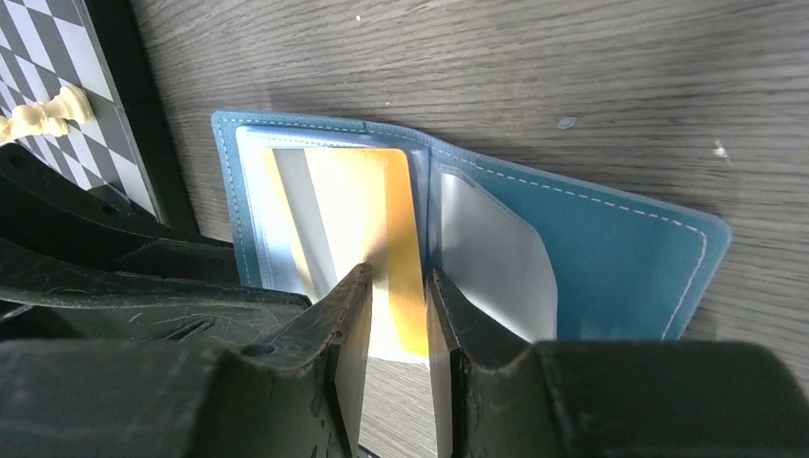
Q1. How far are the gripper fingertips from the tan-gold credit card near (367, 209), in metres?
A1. The tan-gold credit card near (367, 209) sits 0.028 metres from the gripper's fingertips.

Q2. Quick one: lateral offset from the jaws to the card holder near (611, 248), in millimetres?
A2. Seen from the wrist camera, the card holder near (611, 248) is offset from the fingertips by 55 millimetres to the right.

